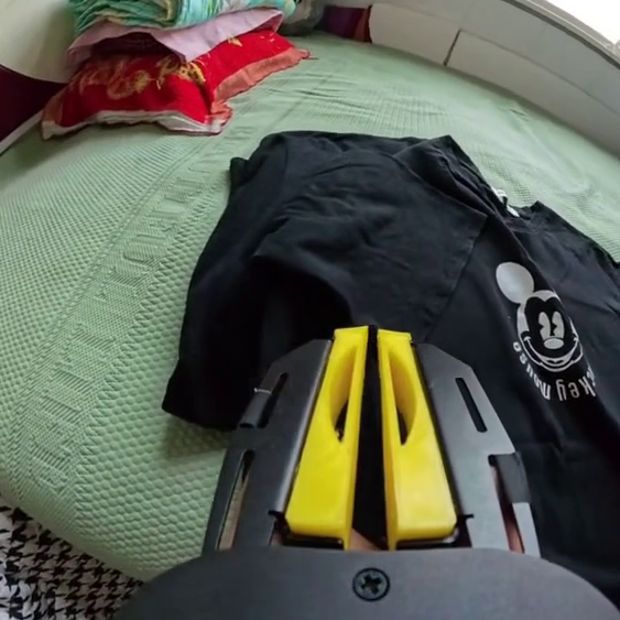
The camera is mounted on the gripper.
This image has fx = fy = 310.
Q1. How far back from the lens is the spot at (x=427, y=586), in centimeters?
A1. 3.9 centimeters.

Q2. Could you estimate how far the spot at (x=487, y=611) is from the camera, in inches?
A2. 1.2 inches.

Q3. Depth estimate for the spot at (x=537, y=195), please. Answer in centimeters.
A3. 45.7 centimeters.

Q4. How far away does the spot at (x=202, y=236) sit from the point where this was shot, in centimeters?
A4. 31.2 centimeters.

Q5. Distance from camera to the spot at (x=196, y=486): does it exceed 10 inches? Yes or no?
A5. No.

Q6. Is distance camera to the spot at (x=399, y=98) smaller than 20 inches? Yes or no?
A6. No.

